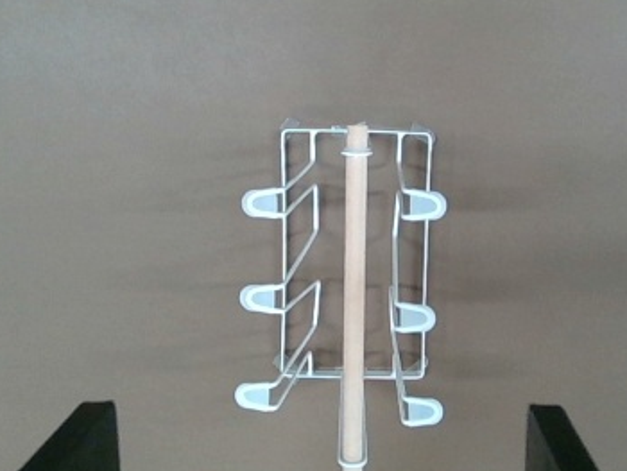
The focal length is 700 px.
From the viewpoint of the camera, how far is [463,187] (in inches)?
24.41

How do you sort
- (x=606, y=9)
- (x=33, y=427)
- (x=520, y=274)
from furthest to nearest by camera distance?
1. (x=33, y=427)
2. (x=520, y=274)
3. (x=606, y=9)

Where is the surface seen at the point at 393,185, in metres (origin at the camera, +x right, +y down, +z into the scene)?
(0.072, -0.046, 0.622)

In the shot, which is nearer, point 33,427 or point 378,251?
point 378,251

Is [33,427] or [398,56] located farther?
[33,427]

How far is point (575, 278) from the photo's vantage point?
2.068ft

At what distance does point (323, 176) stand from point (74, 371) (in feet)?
0.985

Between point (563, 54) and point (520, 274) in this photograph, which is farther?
point (520, 274)

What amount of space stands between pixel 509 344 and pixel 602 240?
0.129m

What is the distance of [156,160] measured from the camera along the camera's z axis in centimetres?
63.3

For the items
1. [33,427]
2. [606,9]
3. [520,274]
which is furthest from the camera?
[33,427]

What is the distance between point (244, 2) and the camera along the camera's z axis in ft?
1.965

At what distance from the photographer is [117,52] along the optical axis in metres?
0.616

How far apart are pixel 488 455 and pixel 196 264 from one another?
0.333 metres

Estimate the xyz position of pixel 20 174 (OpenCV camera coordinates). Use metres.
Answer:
(-0.264, -0.056, 0.644)

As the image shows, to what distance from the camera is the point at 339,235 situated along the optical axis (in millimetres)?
636

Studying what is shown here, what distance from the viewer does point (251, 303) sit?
0.490 m

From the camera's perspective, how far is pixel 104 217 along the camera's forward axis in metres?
0.648

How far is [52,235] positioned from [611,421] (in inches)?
21.78

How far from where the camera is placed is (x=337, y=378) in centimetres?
65.8

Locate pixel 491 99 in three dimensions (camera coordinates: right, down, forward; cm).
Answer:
(15.9, -12.1, 60.1)

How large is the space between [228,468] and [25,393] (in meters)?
0.205

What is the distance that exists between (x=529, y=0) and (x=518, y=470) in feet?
1.449
